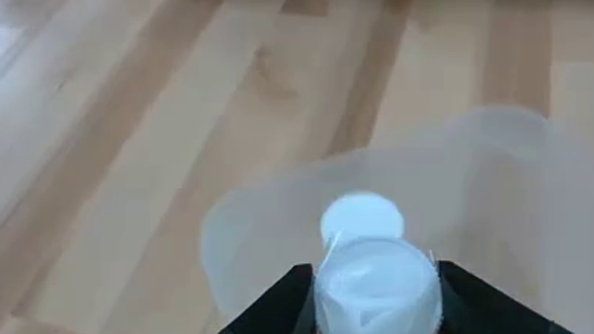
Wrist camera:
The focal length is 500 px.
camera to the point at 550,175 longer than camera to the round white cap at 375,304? yes
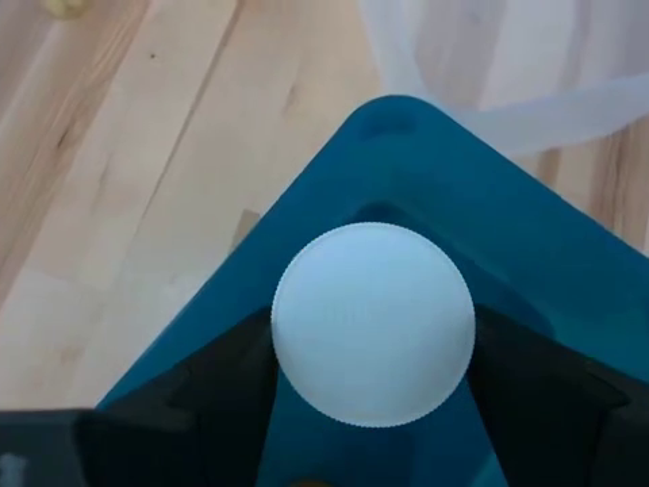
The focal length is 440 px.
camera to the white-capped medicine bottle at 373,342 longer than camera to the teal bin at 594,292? no
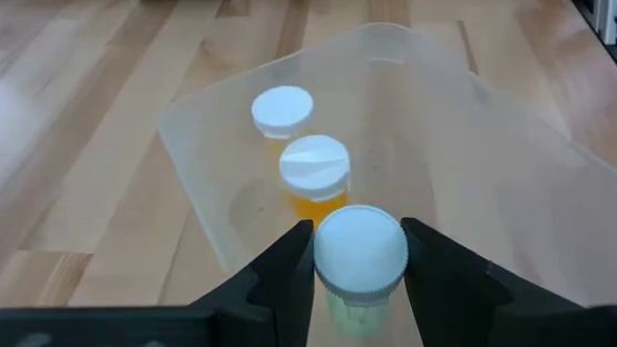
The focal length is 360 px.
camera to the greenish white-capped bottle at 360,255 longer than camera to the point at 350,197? no
